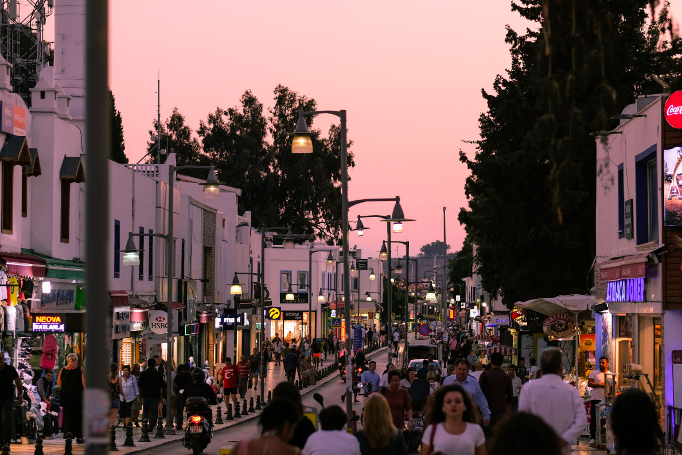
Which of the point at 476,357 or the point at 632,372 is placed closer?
the point at 632,372

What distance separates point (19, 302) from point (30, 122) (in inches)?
248

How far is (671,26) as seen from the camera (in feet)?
23.3

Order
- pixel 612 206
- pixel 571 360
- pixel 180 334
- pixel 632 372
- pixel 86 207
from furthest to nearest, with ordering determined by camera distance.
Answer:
pixel 180 334
pixel 571 360
pixel 612 206
pixel 632 372
pixel 86 207

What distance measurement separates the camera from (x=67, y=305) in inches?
1205

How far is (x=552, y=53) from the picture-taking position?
7.33 metres

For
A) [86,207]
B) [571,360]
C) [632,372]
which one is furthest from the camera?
[571,360]

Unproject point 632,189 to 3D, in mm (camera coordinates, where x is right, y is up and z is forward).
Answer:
(7015, 926, 25771)

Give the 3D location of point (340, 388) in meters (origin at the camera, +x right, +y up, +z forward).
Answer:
(-0.02, -7.04, 47.03)

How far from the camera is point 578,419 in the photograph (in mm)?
9384

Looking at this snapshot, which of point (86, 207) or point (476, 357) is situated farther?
point (476, 357)

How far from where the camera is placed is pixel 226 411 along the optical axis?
1385 inches

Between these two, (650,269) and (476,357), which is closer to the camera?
(650,269)

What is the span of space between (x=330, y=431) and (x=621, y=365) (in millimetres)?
18929

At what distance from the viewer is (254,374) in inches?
1788

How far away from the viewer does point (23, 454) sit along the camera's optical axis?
2126 centimetres

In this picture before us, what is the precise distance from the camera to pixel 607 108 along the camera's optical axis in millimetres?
6967

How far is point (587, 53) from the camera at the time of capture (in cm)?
729

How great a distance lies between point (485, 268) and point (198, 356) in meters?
15.2

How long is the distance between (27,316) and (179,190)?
926 inches

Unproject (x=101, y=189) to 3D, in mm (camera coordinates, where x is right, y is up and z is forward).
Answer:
(-1411, 222, 6404)

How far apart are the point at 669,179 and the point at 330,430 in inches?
620

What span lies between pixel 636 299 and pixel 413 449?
274 inches
